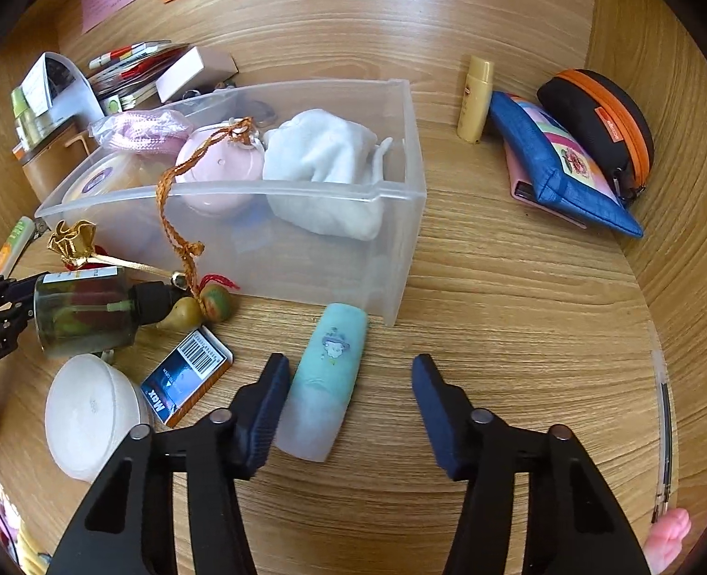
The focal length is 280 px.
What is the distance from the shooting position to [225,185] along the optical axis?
85 millimetres

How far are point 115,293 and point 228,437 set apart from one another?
0.304 feet

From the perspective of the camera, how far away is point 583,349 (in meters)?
0.128

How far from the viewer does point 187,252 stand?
0.102 m

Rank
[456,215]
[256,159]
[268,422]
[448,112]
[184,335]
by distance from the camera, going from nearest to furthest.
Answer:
[268,422] < [184,335] < [256,159] < [456,215] < [448,112]

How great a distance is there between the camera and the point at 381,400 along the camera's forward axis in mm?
117

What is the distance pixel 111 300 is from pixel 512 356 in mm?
198

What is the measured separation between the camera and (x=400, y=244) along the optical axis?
9.5 centimetres

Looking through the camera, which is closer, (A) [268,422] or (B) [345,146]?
(A) [268,422]

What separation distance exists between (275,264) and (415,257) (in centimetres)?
8.5

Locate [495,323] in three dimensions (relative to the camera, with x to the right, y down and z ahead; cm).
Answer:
(7.7, 1.9, 14.0)

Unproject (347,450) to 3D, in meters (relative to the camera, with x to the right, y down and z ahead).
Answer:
(-0.002, 0.067, 0.104)

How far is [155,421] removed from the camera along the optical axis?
4.07 inches

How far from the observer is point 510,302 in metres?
0.147

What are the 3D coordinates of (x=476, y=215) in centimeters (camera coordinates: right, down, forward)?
(9.1, -5.3, 19.3)

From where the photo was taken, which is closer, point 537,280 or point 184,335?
point 184,335

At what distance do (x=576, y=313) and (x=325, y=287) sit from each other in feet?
0.518

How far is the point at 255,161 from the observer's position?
0.155 metres

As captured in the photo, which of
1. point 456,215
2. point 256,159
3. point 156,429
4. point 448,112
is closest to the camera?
point 156,429

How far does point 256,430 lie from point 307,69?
350 mm

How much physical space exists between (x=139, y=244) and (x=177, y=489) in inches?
4.90

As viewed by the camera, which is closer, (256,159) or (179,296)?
(179,296)

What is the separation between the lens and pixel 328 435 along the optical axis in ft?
0.317
